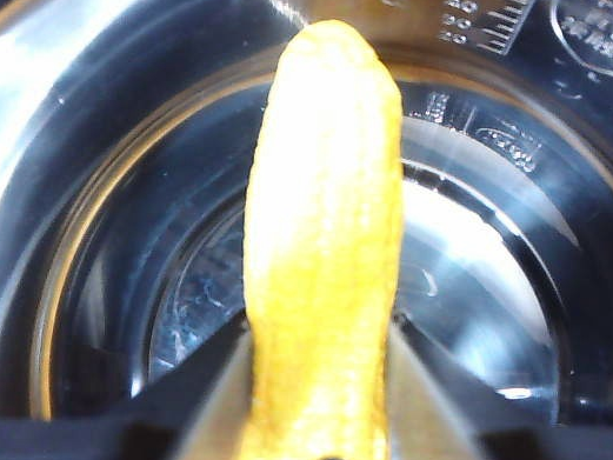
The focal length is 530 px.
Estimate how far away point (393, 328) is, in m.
0.120
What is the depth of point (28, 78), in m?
0.129
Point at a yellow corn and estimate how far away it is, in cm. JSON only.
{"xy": [324, 235], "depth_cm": 10.8}
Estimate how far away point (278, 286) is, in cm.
11.0
